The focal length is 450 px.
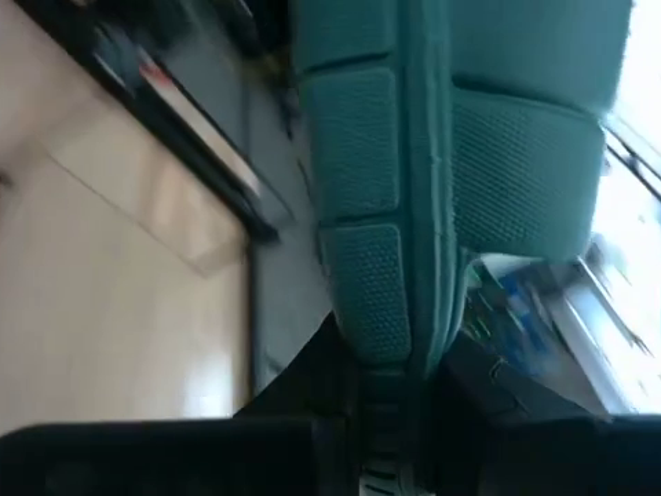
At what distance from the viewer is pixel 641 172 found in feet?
9.081

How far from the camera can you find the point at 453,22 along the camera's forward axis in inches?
2.86

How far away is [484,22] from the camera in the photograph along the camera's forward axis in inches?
2.88

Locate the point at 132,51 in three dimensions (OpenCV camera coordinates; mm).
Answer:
(-271, -270, 626)

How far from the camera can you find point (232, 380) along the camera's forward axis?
557 mm

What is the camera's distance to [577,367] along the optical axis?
13.015 ft

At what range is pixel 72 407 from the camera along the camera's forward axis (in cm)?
31.9

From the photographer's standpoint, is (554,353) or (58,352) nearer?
(58,352)

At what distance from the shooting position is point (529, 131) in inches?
3.00

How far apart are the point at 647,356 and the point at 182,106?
4366 mm

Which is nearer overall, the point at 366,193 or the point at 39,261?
the point at 366,193

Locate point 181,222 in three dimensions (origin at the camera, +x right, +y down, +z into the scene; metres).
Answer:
(-0.202, -0.035, 0.622)

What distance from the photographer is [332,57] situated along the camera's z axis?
0.073 meters

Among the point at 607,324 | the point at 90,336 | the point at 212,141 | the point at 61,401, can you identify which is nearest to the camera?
the point at 61,401

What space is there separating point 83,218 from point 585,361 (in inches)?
176.37

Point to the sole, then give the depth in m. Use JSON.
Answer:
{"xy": [457, 166], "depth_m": 0.077}

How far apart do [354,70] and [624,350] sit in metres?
4.646

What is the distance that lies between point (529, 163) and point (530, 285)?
4.530 meters
